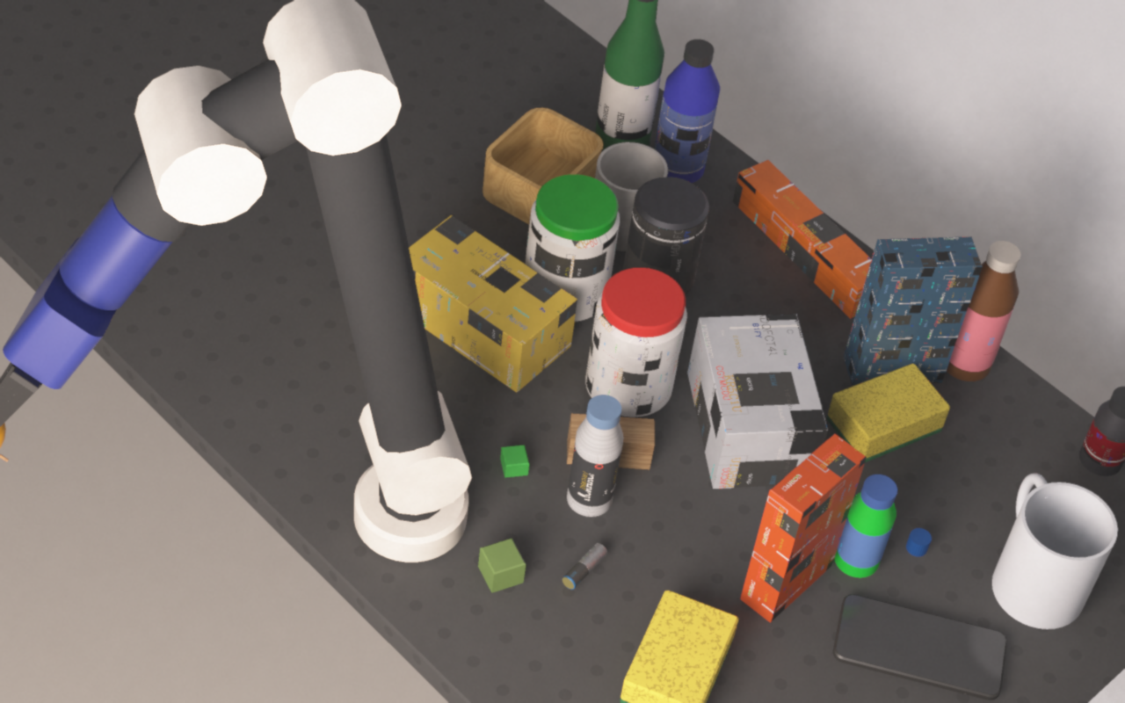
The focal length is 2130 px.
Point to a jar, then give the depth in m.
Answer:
(636, 340), 1.963 m

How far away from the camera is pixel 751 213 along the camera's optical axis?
223.6 centimetres

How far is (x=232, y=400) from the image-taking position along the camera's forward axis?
201.8cm

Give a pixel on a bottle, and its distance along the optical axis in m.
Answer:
[596,458], 1.901 m

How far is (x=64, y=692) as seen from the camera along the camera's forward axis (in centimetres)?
282.2

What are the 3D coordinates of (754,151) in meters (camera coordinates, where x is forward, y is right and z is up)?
(2.709, 0.244, 0.254)

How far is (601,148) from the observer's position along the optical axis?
2.214 meters

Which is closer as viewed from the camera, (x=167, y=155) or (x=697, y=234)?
(x=167, y=155)

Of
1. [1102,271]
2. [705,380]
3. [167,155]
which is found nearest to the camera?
[167,155]

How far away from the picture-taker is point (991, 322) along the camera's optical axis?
2054mm

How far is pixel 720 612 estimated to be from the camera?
6.121 ft

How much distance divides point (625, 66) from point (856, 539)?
567 mm

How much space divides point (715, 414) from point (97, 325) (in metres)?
0.635

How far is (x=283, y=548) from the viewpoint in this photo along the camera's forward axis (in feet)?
9.863

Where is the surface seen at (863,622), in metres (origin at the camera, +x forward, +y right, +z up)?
(1.906, 0.269, -0.243)

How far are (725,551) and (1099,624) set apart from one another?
1.136ft

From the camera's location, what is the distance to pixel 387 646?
2.915m

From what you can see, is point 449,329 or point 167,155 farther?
point 449,329

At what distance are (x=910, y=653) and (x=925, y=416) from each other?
0.256 metres
